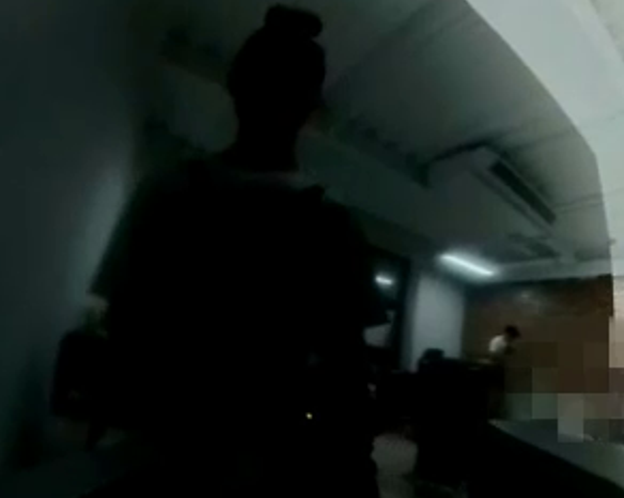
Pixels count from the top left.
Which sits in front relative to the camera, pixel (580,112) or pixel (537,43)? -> pixel (537,43)
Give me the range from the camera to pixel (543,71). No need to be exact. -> 1.6 meters
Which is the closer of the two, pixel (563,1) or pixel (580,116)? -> pixel (563,1)
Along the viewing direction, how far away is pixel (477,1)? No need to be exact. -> 1.3 meters
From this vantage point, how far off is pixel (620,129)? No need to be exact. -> 1.7 meters
